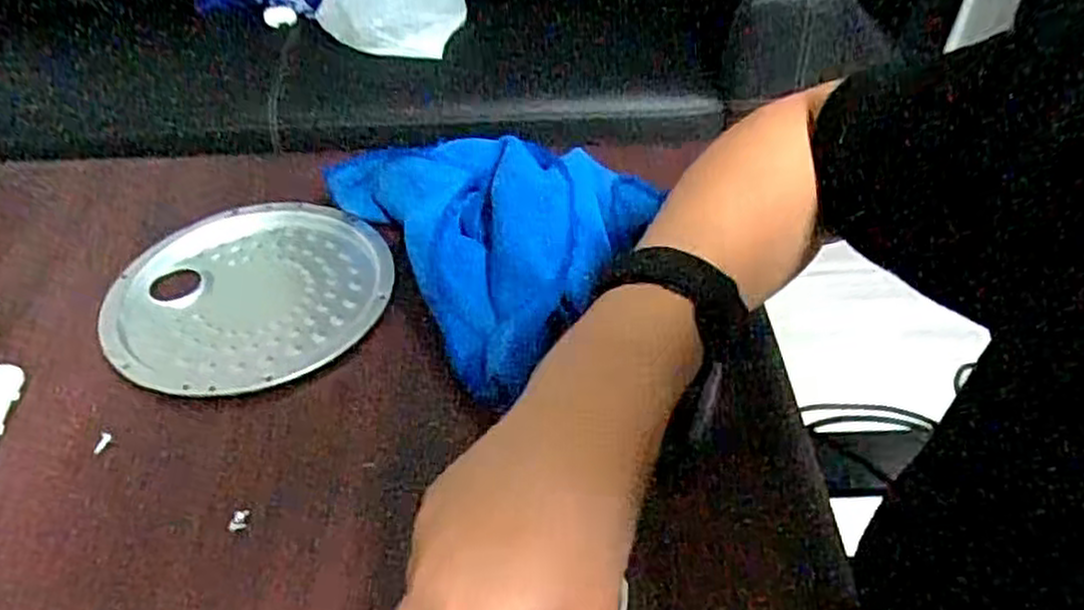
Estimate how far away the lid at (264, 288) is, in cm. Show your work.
Opposite edges: (96, 335), (393, 261)
Physical span ~ 20.2 cm
Span in pixels = sqrt((393 - 96)**2 + (335 - 261)**2) = 306 px
Focal length ~ 800 px
Depth = focal length * physical span / span in pixels = 800 * 20.2 / 306 = 52.8 cm
